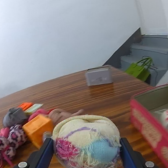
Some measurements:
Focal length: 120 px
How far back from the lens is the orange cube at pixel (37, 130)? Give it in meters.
~0.224 meters.
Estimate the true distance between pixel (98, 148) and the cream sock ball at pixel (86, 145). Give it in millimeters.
~10 millimeters.
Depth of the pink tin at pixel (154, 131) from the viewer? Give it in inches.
~6.4 inches.
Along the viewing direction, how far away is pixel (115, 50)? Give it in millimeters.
~1957 millimeters.
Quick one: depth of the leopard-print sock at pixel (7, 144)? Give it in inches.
~8.6 inches.
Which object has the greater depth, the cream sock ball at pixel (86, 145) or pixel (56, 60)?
Pixel (56, 60).
